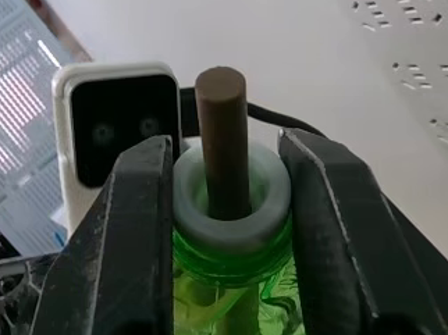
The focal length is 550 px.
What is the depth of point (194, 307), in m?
0.09
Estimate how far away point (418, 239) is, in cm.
6.9
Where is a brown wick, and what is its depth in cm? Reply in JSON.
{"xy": [224, 141], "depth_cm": 8.2}
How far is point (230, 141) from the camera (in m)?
0.08
